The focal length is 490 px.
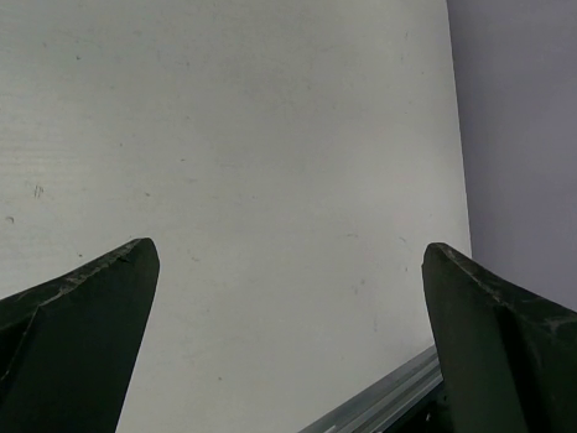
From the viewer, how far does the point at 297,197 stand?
0.426 meters

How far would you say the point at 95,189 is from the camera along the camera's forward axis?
11.11 inches

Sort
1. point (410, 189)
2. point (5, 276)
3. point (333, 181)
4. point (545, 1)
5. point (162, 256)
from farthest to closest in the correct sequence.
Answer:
1. point (545, 1)
2. point (410, 189)
3. point (333, 181)
4. point (162, 256)
5. point (5, 276)

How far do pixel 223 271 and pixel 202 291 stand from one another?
24mm

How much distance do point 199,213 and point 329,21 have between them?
0.864 feet

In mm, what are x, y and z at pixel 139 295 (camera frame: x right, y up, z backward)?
(-42, -22, -139)

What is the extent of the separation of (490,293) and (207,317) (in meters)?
0.266

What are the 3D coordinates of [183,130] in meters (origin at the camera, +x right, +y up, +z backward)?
(-0.071, 0.059, -0.334)

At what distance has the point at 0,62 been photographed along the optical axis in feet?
0.807

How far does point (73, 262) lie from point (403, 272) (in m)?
0.393

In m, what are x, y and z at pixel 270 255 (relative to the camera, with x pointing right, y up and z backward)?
(-0.014, -0.031, -0.394)

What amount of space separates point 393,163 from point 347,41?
6.00 inches

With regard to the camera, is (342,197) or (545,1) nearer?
(342,197)

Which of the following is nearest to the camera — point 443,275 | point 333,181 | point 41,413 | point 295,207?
point 41,413

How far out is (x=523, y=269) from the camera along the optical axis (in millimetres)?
760

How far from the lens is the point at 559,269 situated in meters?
0.728

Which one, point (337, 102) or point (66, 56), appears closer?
point (66, 56)

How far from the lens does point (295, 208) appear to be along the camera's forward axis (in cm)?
42.2

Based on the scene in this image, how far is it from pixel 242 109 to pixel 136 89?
9.4cm

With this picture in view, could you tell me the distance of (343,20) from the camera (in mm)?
503

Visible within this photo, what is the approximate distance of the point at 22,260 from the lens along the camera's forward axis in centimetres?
25.0

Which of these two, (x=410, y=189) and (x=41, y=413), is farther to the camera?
(x=410, y=189)

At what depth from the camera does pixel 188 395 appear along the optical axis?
324 millimetres
